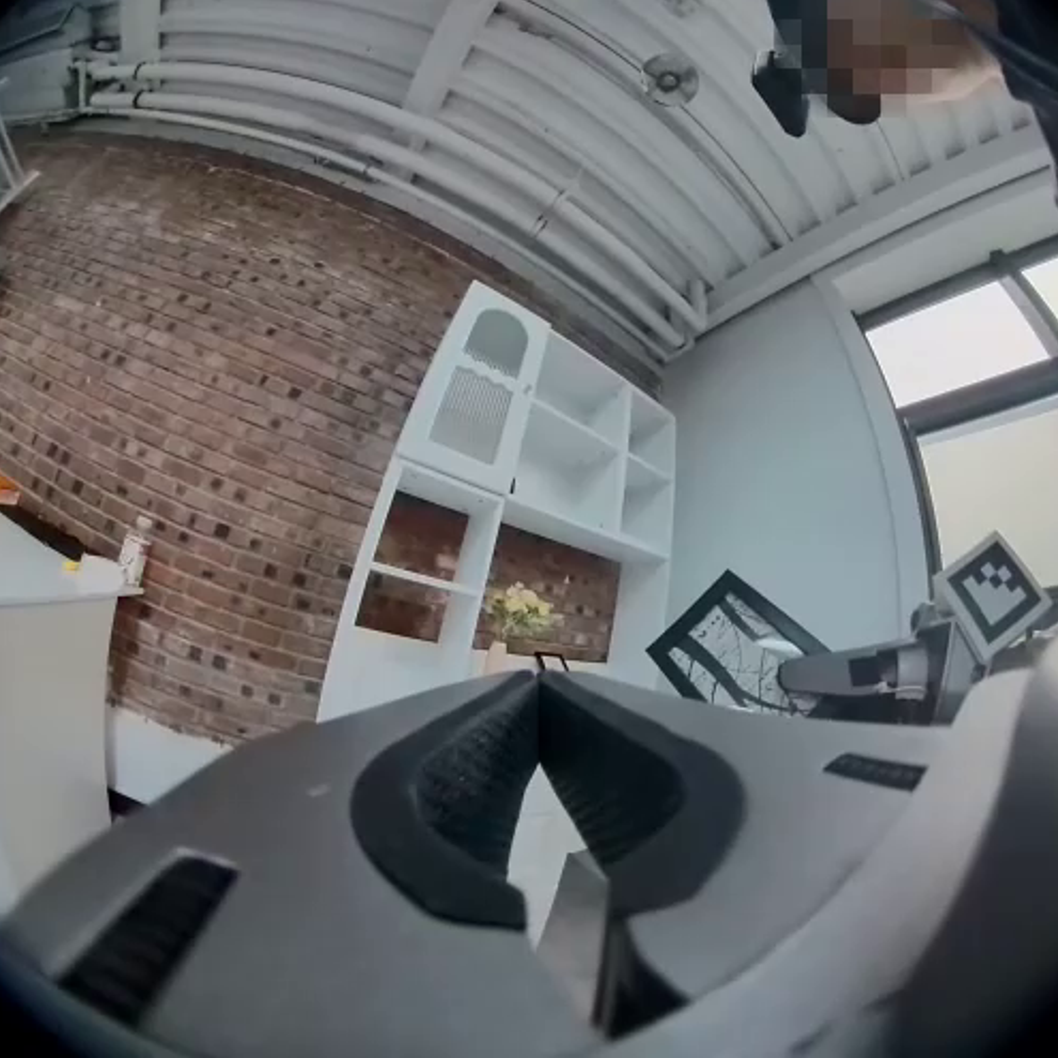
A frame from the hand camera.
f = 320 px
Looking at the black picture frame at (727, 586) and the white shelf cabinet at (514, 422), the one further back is the white shelf cabinet.
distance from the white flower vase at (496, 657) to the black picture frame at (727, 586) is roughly 749 mm
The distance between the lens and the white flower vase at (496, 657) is 859 mm.
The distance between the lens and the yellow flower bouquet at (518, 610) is 915 mm.
